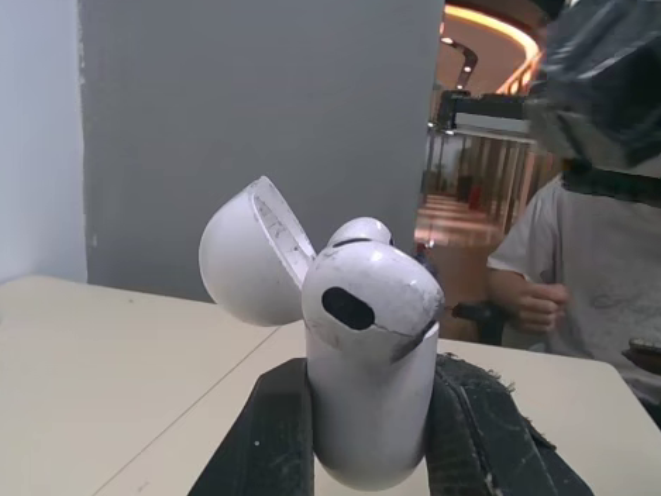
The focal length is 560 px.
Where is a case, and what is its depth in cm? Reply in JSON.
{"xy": [367, 398], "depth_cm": 7.8}
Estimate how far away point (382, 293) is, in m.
0.070
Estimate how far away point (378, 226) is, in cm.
8.3
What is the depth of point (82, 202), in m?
0.923
